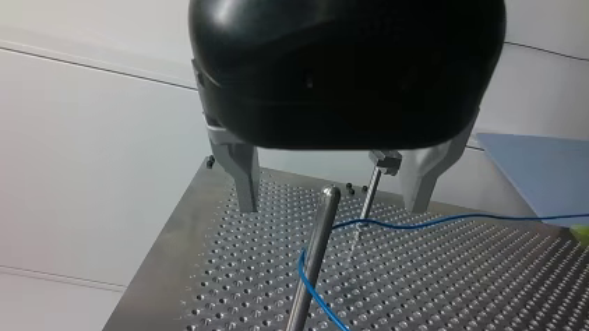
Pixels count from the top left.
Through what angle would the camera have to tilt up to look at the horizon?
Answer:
17°
